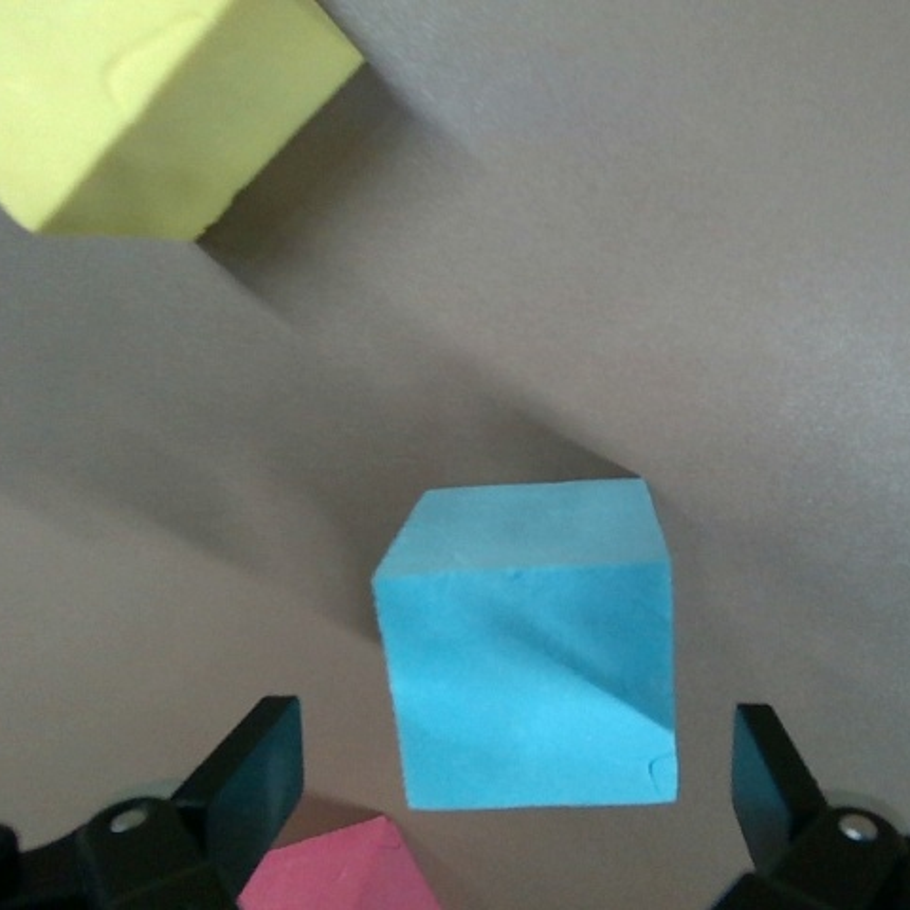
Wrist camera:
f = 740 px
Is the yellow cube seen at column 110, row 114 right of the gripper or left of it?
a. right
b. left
b.

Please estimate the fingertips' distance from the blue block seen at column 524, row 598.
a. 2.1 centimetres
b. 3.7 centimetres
b.

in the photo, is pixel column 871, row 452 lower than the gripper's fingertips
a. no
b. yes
a.

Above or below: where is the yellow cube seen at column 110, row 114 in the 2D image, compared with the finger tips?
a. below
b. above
b.

